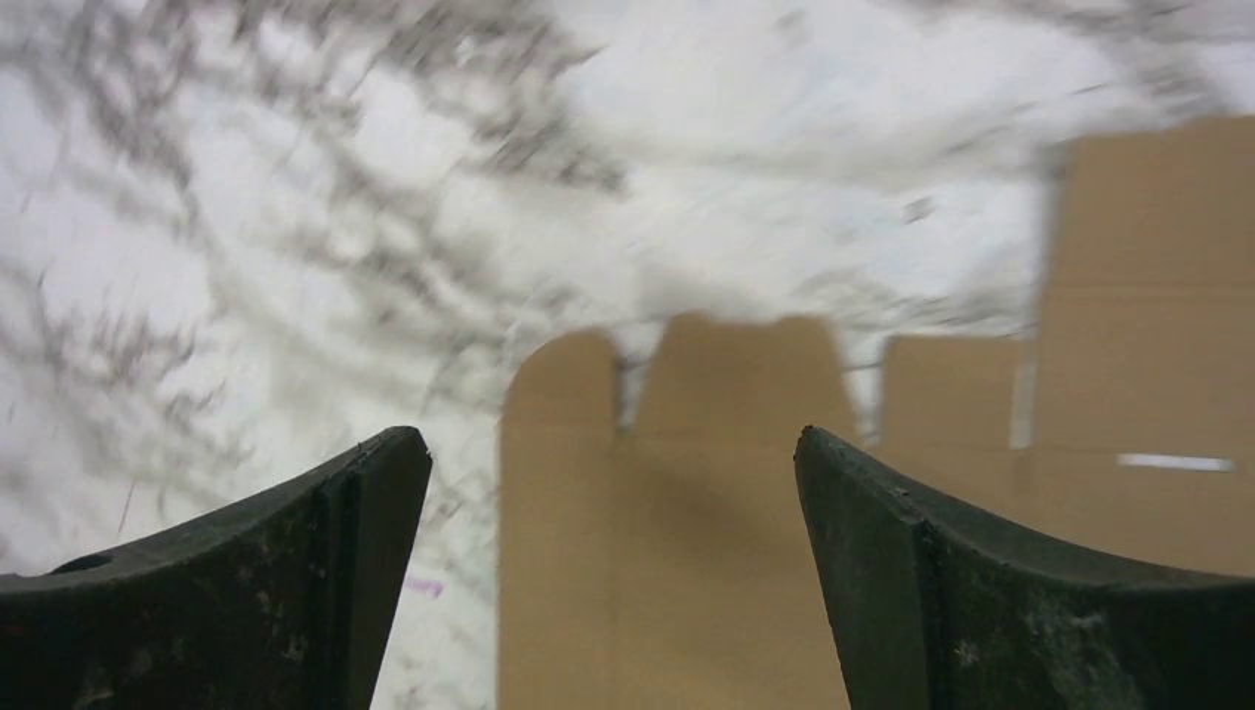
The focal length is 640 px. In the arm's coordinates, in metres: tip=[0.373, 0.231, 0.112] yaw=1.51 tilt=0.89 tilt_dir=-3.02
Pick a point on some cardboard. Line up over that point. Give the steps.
Cardboard: pixel (665, 617)
Going straight down, the gripper lands at: (675, 406)
Offset right in the image ≈ -0.005 m
Offset up in the image ≈ -0.082 m
Image right, in the arm's axes = (cos(yaw), sin(yaw)) = (cos(1.51), sin(1.51)) = (0.061, 0.998)
Image up, in the arm's axes = (-sin(yaw), cos(yaw)) = (-0.998, 0.061)
Move = offset right × image right + offset up × image up = -0.005 × (0.061, 0.998) + (-0.082) × (-0.998, 0.061) = (0.082, -0.010) m
Target = tip + move = (0.373, 0.231) + (0.082, -0.010) = (0.455, 0.221) m
Distance to move = √(0.082² + (-0.010)²) = 0.083 m
Already lined up (within 0.02 m)? 0.083 ≥ 0.02, so no
